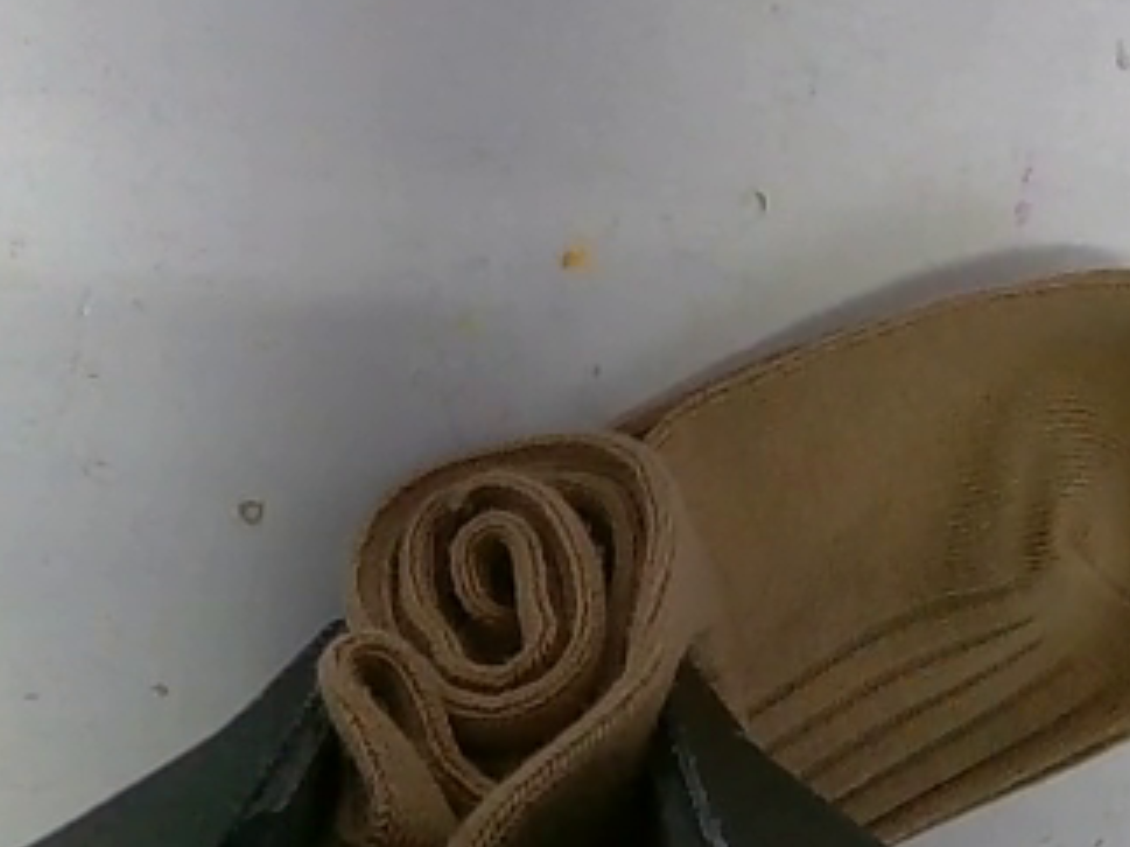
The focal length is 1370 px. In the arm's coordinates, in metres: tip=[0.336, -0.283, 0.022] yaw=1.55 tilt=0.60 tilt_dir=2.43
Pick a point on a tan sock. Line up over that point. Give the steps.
Tan sock: pixel (991, 544)
Spot straight below the gripper: (510, 661)
Error right in the image ≈ 0.065 m
Error up in the image ≈ 0.002 m
Image right, in the arm's axes = (cos(yaw), sin(yaw)) = (cos(1.55), sin(1.55)) = (0.021, 1.000)
Image up, in the arm's axes = (-sin(yaw), cos(yaw)) = (-1.000, 0.021)
Move = error right × image right + error up × image up = 0.065 × (0.021, 1.000) + 0.002 × (-1.000, 0.021) = (-0.001, 0.065) m
New position = tip + move = (0.336, -0.283) + (-0.001, 0.065) = (0.335, -0.218) m
Distance to move = √((-0.001)² + 0.065²) = 0.065 m
Lined up already (within 0.02 m)? 0.065 ≥ 0.02, so no
